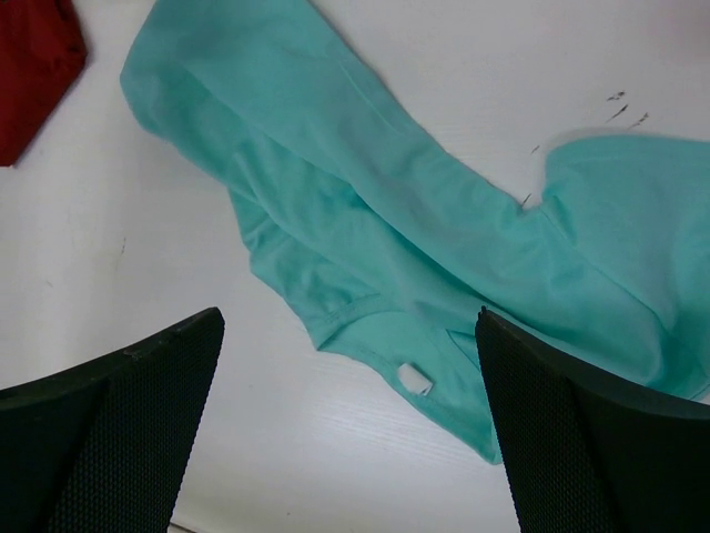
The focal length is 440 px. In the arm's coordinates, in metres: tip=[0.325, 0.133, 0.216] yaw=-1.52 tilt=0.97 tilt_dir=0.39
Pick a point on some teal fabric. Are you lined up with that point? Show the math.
Teal fabric: pixel (381, 238)
Going straight down, the gripper lands at: (470, 294)
Error right in the image ≈ -0.066 m
Error up in the image ≈ 0.042 m
Image right, in the arm's axes = (cos(yaw), sin(yaw)) = (cos(-1.52), sin(-1.52)) = (0.051, -0.999)
Image up, in the arm's axes = (-sin(yaw), cos(yaw)) = (0.999, 0.051)
Move = error right × image right + error up × image up = -0.066 × (0.051, -0.999) + 0.042 × (0.999, 0.051) = (0.039, 0.068) m
New position = tip + move = (0.325, 0.133) + (0.039, 0.068) = (0.364, 0.201) m
Distance to move = √(0.039² + 0.068²) = 0.078 m
Lined up (within 0.02 m)? 0.078 ≥ 0.02, so no
